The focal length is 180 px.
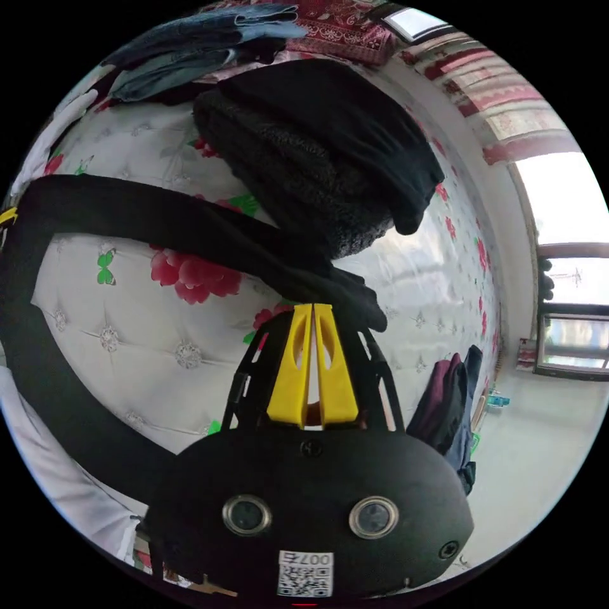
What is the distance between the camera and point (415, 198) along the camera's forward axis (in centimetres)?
16.8

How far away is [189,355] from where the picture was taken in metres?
0.208

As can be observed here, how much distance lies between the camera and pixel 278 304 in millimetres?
257

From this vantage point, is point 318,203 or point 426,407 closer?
point 318,203

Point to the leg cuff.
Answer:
[355, 298]

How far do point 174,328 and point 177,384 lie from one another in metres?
0.079

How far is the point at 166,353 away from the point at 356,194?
313 millimetres

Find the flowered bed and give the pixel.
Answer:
[126, 330]

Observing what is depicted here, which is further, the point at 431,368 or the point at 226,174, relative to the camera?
the point at 431,368

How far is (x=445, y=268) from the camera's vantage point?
472 millimetres

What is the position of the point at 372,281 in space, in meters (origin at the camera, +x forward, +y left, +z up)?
(0.331, -0.130, 0.058)

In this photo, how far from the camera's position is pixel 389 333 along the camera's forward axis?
35.2cm

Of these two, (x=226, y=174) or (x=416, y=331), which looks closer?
(x=226, y=174)

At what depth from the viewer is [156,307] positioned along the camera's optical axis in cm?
18.9

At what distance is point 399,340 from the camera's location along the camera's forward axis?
36.7 cm

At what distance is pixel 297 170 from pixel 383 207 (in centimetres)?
11.3

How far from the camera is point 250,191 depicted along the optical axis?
0.762ft

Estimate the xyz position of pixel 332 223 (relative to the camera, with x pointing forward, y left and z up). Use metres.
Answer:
(0.208, -0.034, 0.110)

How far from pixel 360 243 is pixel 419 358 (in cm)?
35.7
